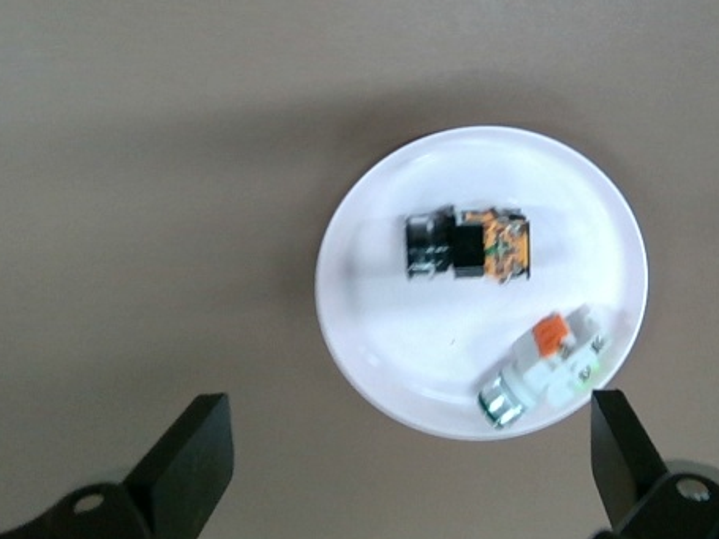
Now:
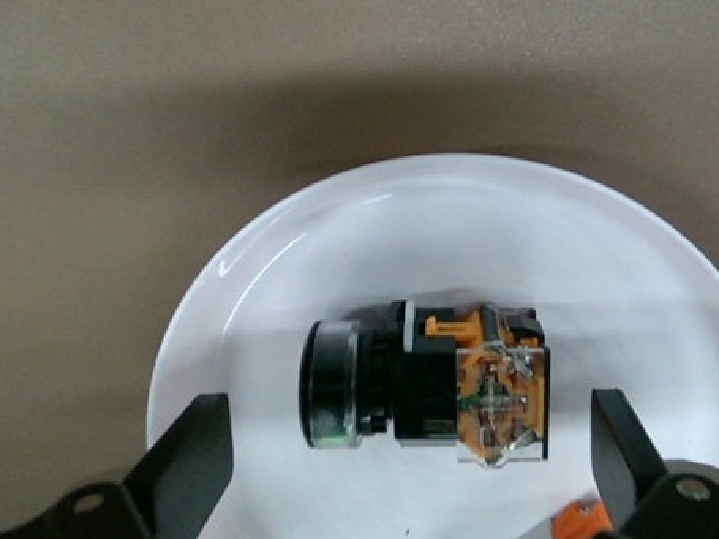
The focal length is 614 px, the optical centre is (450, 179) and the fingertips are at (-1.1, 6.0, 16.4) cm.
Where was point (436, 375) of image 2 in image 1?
[474, 237]
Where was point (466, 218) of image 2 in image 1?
[483, 162]
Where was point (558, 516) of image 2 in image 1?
[536, 325]
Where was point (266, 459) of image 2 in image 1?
[375, 301]
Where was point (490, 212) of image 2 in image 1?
[495, 158]
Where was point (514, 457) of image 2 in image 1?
[513, 278]
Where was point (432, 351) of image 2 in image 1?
[471, 225]
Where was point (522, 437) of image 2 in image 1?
[516, 267]
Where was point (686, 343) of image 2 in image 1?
[599, 224]
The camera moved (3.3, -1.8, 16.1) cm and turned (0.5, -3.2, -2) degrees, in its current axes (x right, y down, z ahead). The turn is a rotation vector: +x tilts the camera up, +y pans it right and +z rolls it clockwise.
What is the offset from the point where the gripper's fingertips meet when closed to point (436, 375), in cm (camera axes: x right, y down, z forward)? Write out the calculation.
In image 1: (474, 237)
Lens distortion: small
Corrected for the turn = (474, 237) rotated by (-0.5, 3.2, 2) degrees = (506, 244)
Parallax in y = 244 − 375 = -131 px
Pixels from centre = 244 − 179 = 65 px
Depth = (focal length × move down − pixels from centre × move ahead) / parallax = (614 × (-1.8) − 65 × 16.1) / (-131) = (-1105.2 − 1046.5) / (-131) = -2151.7 / (-131) = 16.4 cm
Right of the camera = (x − centre x) × depth / focal length = (436 − 450) × 16.4 / 614 = -0.4 cm
Down from the camera = (y − centre y) × depth / focal length = (375 − 179) × 16.4 / 614 = 5.2 cm
From the fingertips = (right, down, depth) − fingertips = (-0.4, 5.2, 16.4) − (-1.1, 6.0, 16.4) = (0.7, -0.8, 0.0) cm
Between the fingers? yes
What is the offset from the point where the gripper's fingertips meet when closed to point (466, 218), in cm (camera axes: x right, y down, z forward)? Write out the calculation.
In image 1: (483, 162)
Lens distortion: small
Corrected for the turn = (483, 162) rotated by (-0.5, 3.2, 2) degrees = (518, 169)
Parallax in x = 518 − 466 = 52 px
Pixels from centre = 518 − 450 = 68 px
Depth = (focal length × move right − pixels from centre × move ahead) / parallax = (614 × 3.3 − 68 × 16.1) / 52 = (2026.2 − 1094.8) / 52 = 931.4 / 52 = 17.9 cm
Right of the camera = (x − centre x) × depth / focal length = (466 − 450) × 17.9 / 614 = 0.5 cm
Down from the camera = (y − centre y) × depth / focal length = (218 − 179) × 17.9 / 614 = 1.1 cm
From the fingertips = (right, down, depth) − fingertips = (0.5, 1.1, 17.9) − (-1.1, 6.0, 16.4) = (1.6, -4.9, 1.5) cm
Between the fingers? no
